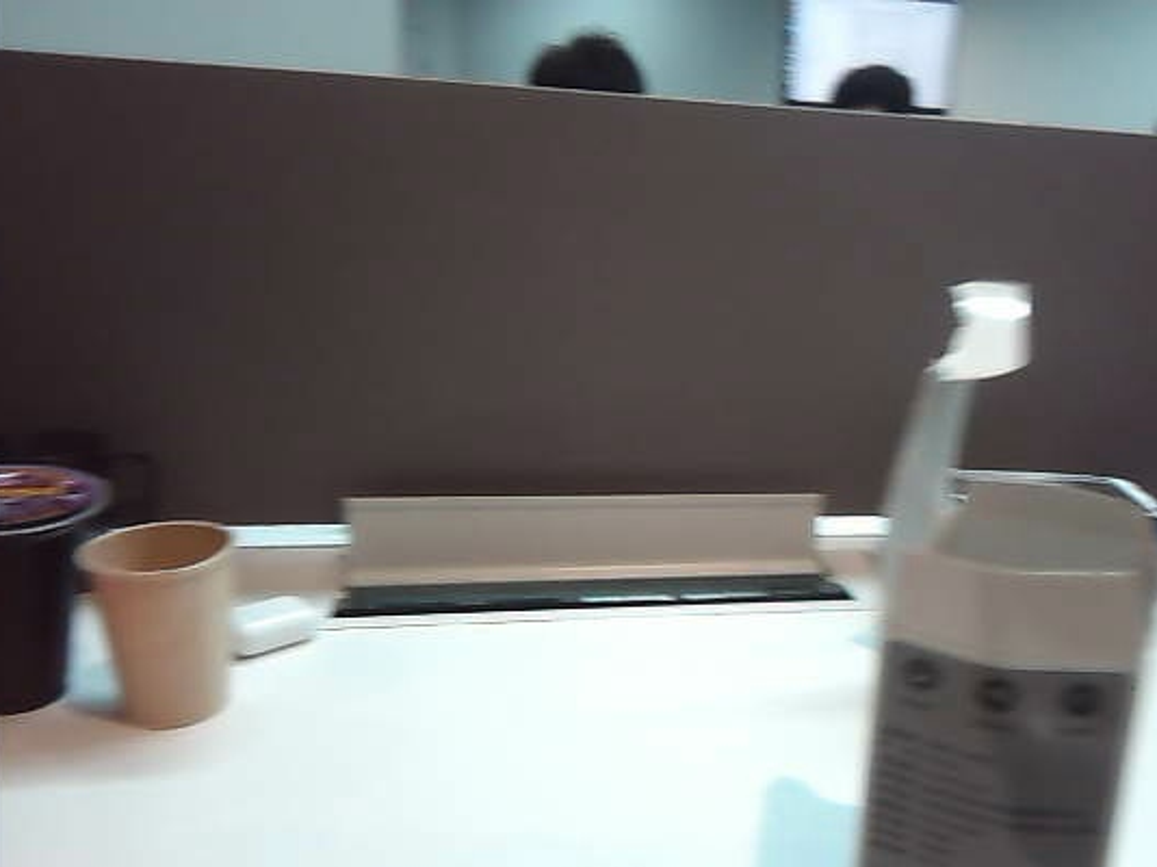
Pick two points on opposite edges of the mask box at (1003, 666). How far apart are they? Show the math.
Real size ≈ 7.3 cm
Edges: (880, 656), (1139, 678)
Size in the image = sqrt((1139 - 880)^2 + (678 - 656)^2) = 260 px
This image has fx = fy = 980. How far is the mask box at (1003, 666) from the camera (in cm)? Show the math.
Distance from the camera = focal length * real size / size in the image = 980 * 7.3 / 260 = 27.5 cm
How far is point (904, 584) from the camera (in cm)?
29.3
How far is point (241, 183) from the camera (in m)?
0.675
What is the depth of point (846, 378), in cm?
81.0
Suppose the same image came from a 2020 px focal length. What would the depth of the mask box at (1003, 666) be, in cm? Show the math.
Distance from the camera = focal length * real size / size in the image = 2020 * 7.3 / 260 = 56.7 cm
